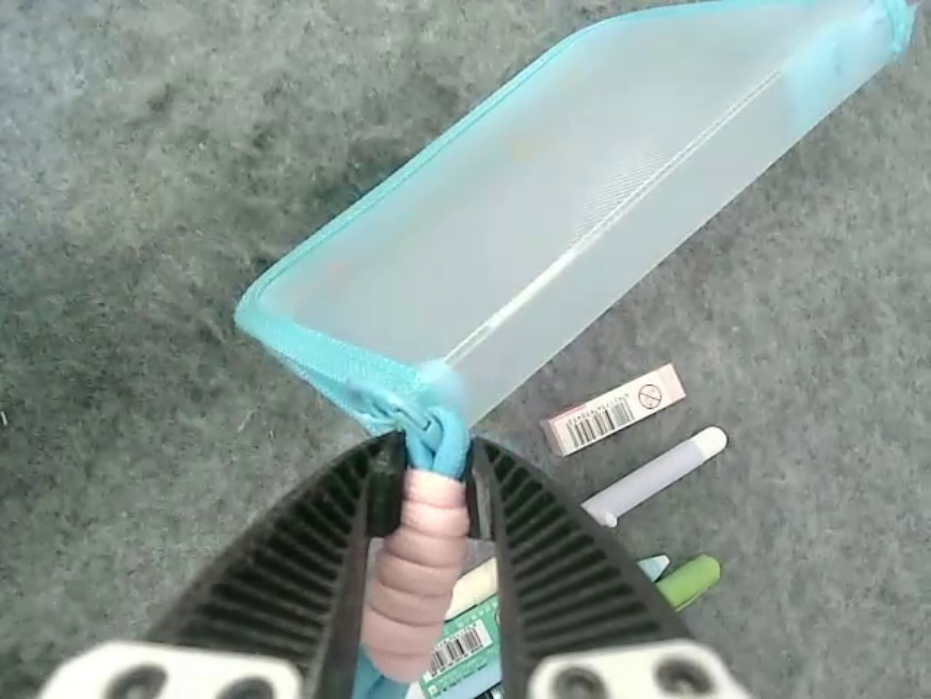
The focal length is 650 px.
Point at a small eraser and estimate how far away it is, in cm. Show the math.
Pixel: (614, 411)
Opposite edges: (548, 441), (680, 380)
Span in pixels = √((680 - 548)² + (441 - 380)²) = 145 px
Actual span ≈ 6.1 cm
Depth = focal length · actual span / span in pixels = 650 · 6.1 / 145 = 27.3 cm
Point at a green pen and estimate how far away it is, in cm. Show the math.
Pixel: (687, 580)
Opposite edges: (682, 566), (701, 595)
Span in pixels = √((701 - 682)² + (595 - 566)²) = 35 px
Actual span ≈ 1.4 cm
Depth = focal length · actual span / span in pixels = 650 · 1.4 / 35 = 26.0 cm
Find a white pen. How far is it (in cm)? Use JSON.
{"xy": [655, 476], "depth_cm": 27.4}
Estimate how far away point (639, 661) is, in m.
0.076
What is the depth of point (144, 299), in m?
0.244
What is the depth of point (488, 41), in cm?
28.4
